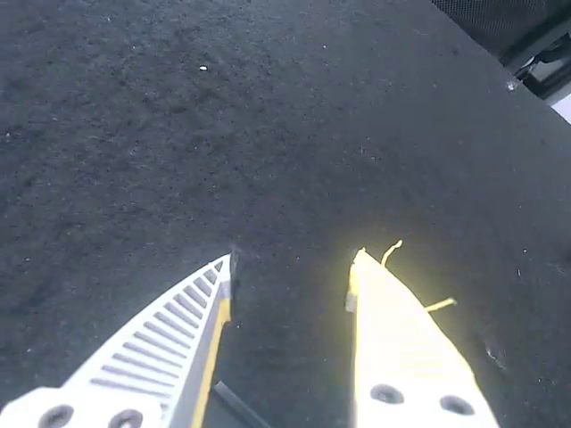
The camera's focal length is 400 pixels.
The extra depth of the point at <434, 70> over the point at <143, 156> is 13.7 centimeters.
The estimated distance from the point at <194, 358> to the point at <235, 382> is 9.0 centimeters.
The distance between the lens and the point at <235, 382> is 16.8 centimeters.
The point at <142, 38> is at a depth of 23.2 centimeters.
Measured from the camera, the point at <414, 313> is 10.0 centimeters away.
The estimated depth of the point at <194, 358> from the camera is 8.7 centimeters.
